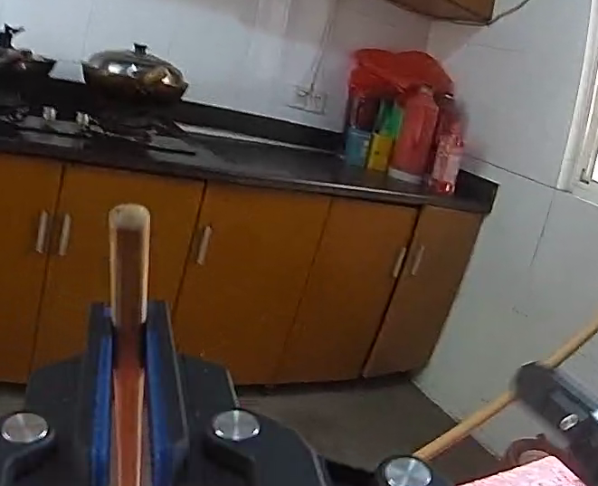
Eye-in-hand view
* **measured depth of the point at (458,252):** 2.141 meters.
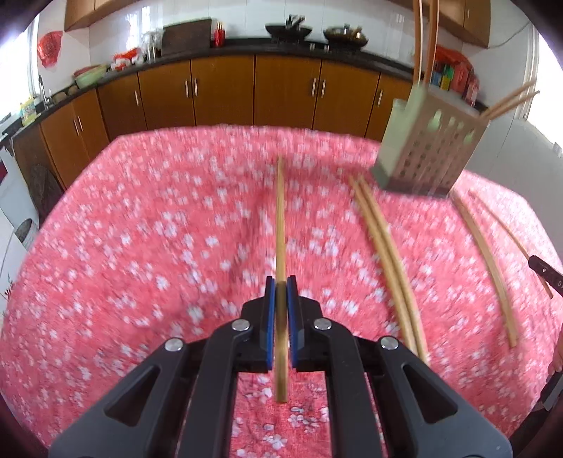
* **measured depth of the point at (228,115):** 1.228 meters.
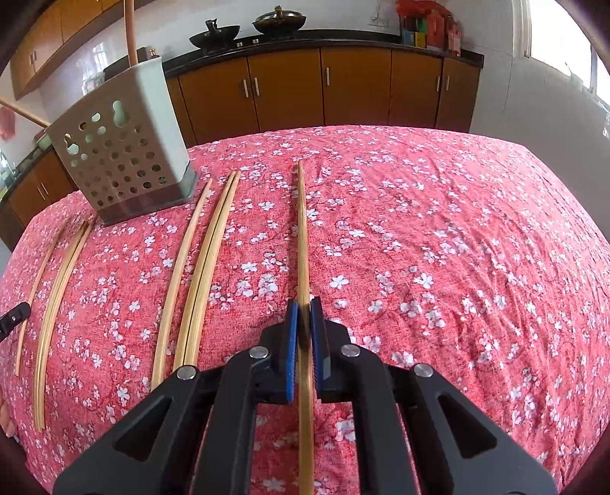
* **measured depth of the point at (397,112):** 1.261 meters.
